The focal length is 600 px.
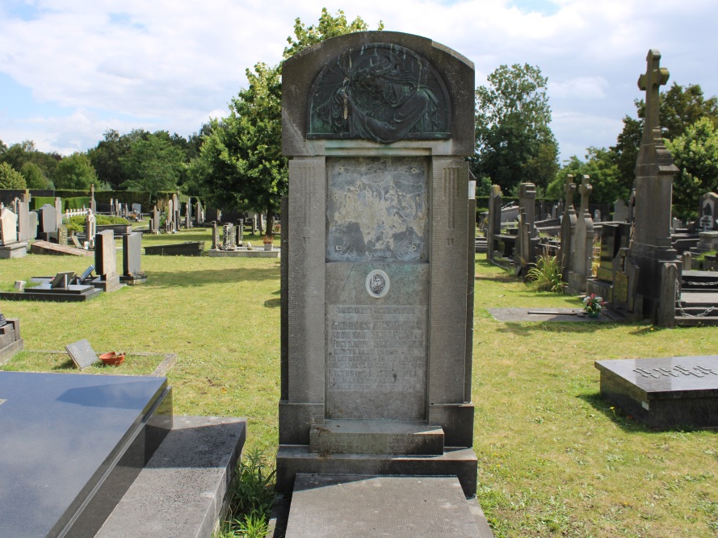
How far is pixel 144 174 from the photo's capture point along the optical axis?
195 ft

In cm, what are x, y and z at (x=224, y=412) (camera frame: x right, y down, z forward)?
(-139, 149, 619)

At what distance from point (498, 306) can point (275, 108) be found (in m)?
8.41

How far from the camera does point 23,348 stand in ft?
28.2

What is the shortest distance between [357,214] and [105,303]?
9.40 metres

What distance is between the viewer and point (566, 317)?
11031 millimetres

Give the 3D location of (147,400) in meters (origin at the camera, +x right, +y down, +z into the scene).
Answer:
(-1.50, 0.93, 4.24)

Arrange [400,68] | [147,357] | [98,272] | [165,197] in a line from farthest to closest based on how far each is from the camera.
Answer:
[165,197] → [98,272] → [147,357] → [400,68]

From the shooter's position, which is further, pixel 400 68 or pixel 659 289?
pixel 659 289

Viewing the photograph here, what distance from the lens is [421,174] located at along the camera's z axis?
4.38 metres

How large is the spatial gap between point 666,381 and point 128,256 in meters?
12.6

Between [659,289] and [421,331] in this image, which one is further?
[659,289]

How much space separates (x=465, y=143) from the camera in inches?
166

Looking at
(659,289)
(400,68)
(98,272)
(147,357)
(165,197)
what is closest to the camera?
(400,68)

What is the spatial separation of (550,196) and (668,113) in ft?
44.6

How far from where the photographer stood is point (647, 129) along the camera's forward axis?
35.6 feet

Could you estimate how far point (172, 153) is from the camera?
62257 millimetres

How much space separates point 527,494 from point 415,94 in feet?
10.2

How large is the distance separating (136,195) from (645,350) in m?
51.6

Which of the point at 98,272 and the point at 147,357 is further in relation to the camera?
the point at 98,272

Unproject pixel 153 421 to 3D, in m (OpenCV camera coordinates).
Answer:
(-1.46, 1.09, 4.26)

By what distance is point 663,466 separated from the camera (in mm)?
5063

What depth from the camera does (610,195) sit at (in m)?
42.7
